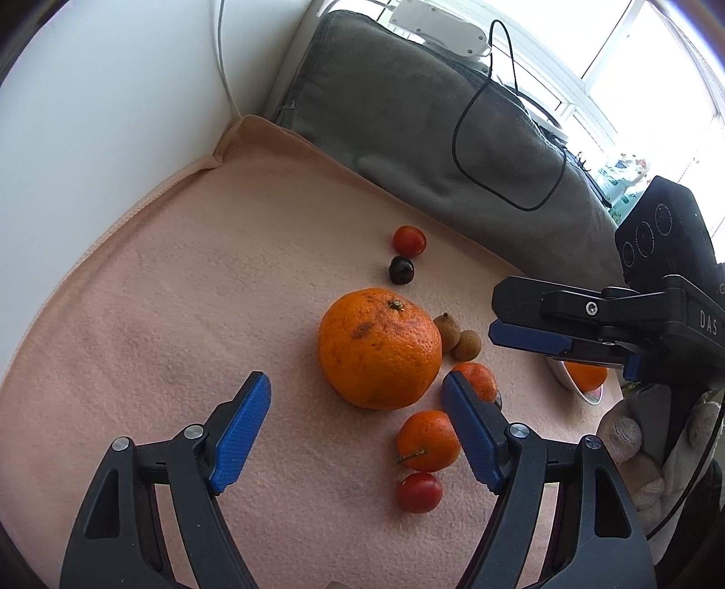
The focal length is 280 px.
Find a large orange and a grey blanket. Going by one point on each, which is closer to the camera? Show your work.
Large orange: pixel (379, 344), depth ≈ 13.2 cm
Grey blanket: pixel (381, 103), depth ≈ 25.4 cm
Compare the depths: 13.2 < 25.4
Answer: large orange
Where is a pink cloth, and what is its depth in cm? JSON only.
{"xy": [217, 283], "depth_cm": 16.1}
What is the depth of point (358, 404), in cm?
14.2
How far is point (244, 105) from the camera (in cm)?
22.4
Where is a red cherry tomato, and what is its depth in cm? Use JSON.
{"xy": [419, 494], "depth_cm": 11.8}
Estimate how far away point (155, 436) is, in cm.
9.3
